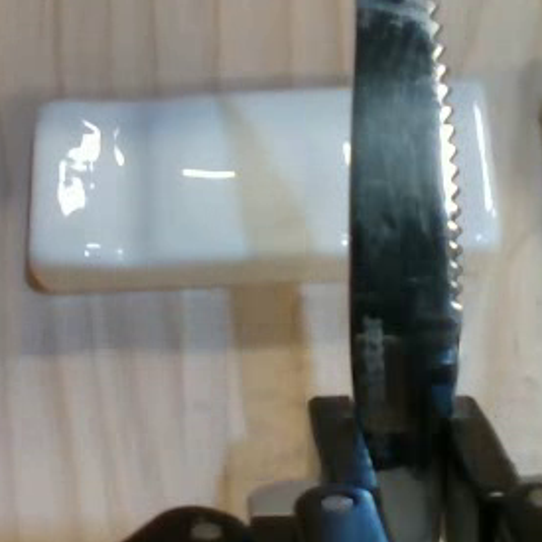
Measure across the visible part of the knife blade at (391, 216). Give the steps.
True span ≈ 1.5 cm
Edge pixels: (351, 216), (458, 216)
Apparent span = 458 − 351 = 107 px
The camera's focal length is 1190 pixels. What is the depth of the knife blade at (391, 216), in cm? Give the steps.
Depth = focal length × true span ÷ apparent span = 1190 × 1.5 ÷ 107 = 16.7 cm
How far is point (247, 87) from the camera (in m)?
0.29
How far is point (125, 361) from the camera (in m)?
0.28
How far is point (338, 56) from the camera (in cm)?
29.2
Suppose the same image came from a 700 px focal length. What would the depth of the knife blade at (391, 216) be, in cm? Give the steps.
Depth = focal length × true span ÷ apparent span = 700 × 1.5 ÷ 107 = 9.8 cm
